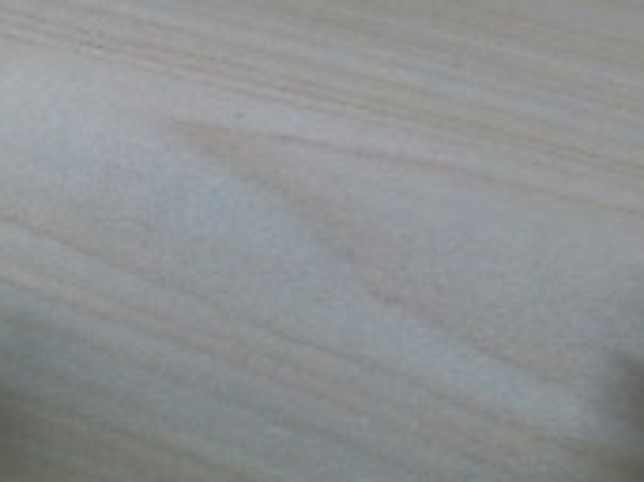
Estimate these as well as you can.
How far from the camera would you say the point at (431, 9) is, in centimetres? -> ~13.2cm
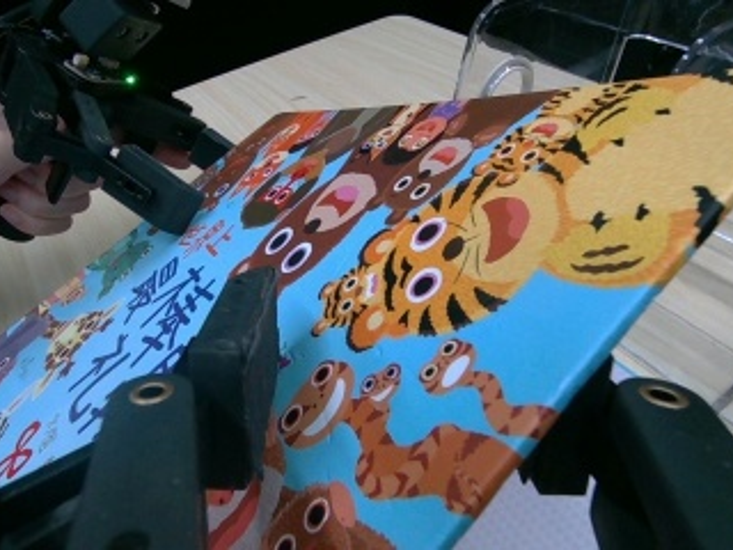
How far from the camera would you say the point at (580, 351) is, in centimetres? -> ~6.8cm
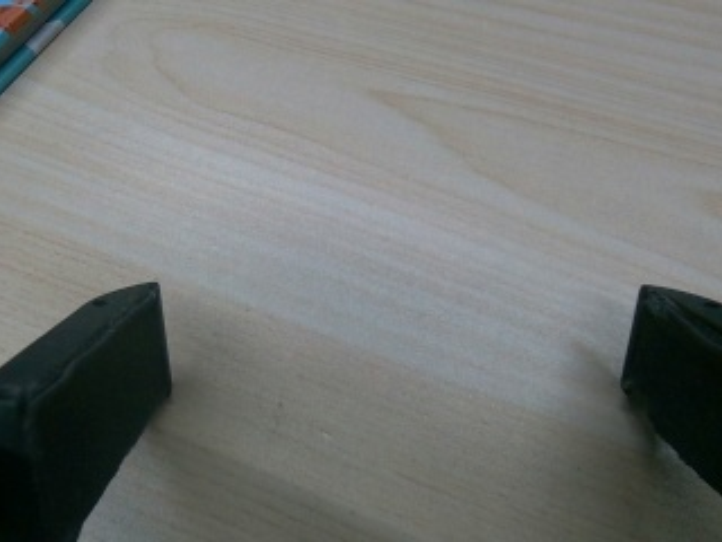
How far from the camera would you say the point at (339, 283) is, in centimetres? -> ~10.9cm
